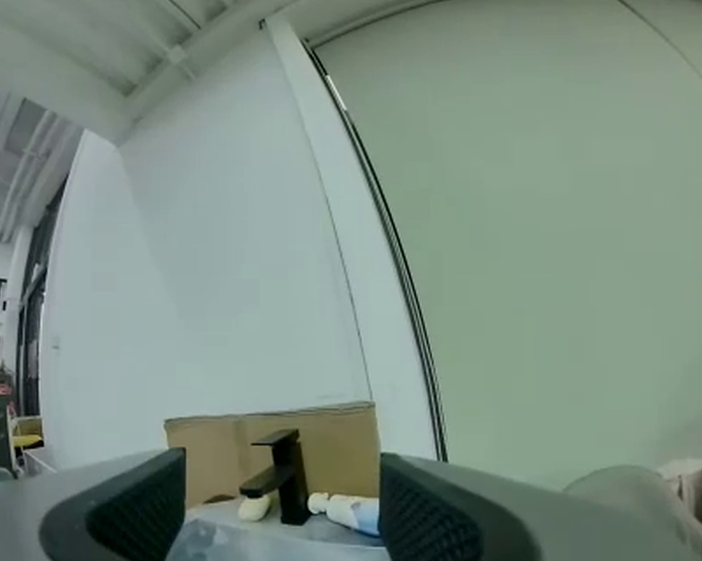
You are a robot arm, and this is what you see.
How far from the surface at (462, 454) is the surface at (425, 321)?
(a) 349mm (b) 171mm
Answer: (a) 349mm
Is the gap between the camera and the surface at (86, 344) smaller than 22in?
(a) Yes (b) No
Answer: (b) No
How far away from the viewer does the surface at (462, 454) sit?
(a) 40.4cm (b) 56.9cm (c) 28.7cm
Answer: (b) 56.9cm
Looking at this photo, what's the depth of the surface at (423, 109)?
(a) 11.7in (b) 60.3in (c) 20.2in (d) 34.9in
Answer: (d) 34.9in
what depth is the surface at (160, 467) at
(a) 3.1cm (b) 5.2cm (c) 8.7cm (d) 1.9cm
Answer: (b) 5.2cm
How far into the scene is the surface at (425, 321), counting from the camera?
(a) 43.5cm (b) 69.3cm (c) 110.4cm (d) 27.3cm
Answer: (b) 69.3cm
